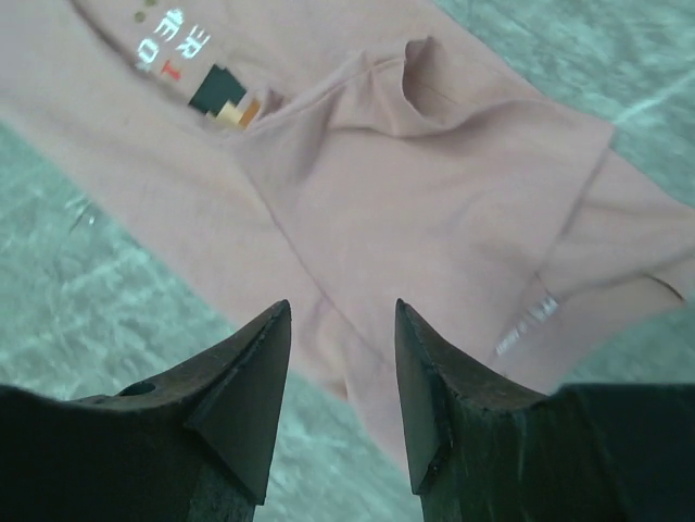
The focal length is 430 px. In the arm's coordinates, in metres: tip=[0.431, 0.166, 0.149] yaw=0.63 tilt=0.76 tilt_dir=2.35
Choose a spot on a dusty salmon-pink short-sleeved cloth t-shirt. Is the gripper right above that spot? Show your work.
Dusty salmon-pink short-sleeved cloth t-shirt: at (339, 158)
Spot straight below the gripper: (379, 262)
Offset right in the image ≈ -0.027 m
Offset up in the image ≈ 0.067 m
Image right, in the arm's axes = (cos(yaw), sin(yaw)) = (cos(0.63), sin(0.63)) = (0.808, 0.589)
Image up, in the arm's axes = (-sin(yaw), cos(yaw)) = (-0.589, 0.808)
Move = offset right · image right + offset up · image up = -0.027 · (0.808, 0.589) + 0.067 · (-0.589, 0.808) = (-0.061, 0.038) m
Target = tip + move = (0.431, 0.166) + (-0.061, 0.038) = (0.370, 0.204) m
Distance to move = √((-0.061)² + 0.038²) = 0.072 m
Lined up (within 0.02 m)? 0.072 ≥ 0.02, so no
